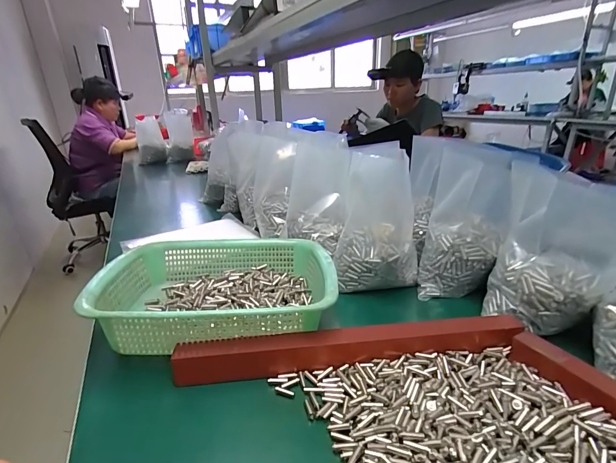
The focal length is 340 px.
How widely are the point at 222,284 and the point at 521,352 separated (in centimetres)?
37.1

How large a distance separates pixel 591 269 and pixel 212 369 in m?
0.45

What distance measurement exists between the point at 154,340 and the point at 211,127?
63.09 inches

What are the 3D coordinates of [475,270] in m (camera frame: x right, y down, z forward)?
(0.244, 0.058, 0.491)

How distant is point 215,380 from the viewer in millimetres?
365

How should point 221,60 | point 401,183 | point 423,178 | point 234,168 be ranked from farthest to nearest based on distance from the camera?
point 221,60, point 234,168, point 423,178, point 401,183

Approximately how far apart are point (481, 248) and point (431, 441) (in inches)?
11.44

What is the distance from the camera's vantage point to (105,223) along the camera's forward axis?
224.1 centimetres

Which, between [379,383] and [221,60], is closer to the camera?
[379,383]

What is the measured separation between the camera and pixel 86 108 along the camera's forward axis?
197.4 centimetres

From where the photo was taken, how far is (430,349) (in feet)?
1.27

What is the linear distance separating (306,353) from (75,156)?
2210mm

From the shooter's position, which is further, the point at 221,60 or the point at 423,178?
the point at 221,60

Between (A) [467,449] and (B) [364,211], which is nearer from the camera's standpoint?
(A) [467,449]

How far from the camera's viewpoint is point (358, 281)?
1.731ft

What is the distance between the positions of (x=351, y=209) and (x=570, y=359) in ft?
1.24

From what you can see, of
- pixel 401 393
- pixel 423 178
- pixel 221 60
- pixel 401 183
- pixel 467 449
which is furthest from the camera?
pixel 221 60

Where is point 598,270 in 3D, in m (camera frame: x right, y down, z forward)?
(0.333, 0.045, 0.387)

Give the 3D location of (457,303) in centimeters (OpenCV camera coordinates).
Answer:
(23.0, 11.0, 51.6)

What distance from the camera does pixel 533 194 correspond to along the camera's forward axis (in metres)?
0.40

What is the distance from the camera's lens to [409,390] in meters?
0.34

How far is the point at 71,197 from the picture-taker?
2.03 meters

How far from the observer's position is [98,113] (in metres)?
1.97
